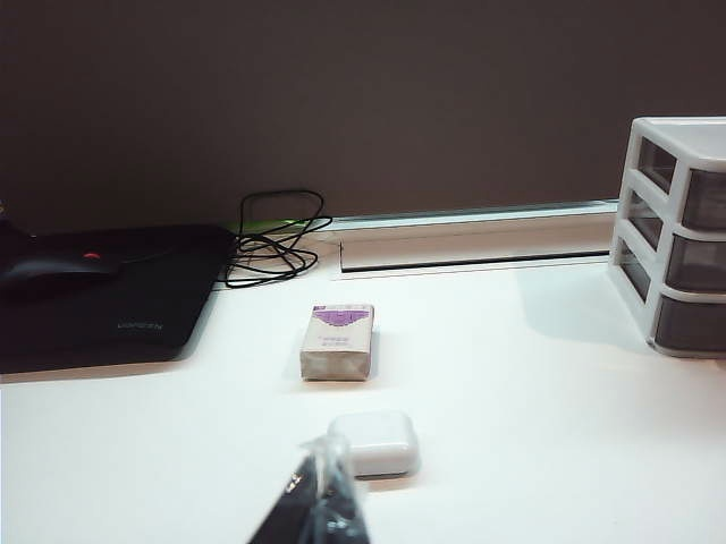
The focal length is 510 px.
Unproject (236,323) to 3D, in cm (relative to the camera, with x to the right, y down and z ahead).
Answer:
(-13.0, 4.8, 49.4)

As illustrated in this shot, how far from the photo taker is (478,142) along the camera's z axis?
647mm

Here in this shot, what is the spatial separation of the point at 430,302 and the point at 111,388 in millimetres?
290

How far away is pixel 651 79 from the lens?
620 millimetres

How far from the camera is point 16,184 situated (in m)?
0.652

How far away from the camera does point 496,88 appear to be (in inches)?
24.35

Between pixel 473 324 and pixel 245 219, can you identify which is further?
pixel 245 219

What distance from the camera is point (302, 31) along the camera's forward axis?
582 millimetres

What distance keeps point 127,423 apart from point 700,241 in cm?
43.3

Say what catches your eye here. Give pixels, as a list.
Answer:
- transparent tape (330, 477)

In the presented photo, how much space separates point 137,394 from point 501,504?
0.278 meters

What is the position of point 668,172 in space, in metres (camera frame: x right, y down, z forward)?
(0.238, -0.081, 0.416)

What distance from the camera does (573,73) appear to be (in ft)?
2.012

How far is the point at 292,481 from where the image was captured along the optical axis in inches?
11.90

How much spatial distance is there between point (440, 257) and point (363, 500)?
0.353 meters

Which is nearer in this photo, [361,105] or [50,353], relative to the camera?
[50,353]

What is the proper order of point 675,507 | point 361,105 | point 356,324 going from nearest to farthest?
1. point 675,507
2. point 356,324
3. point 361,105

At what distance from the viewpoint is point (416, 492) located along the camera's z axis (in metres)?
0.303
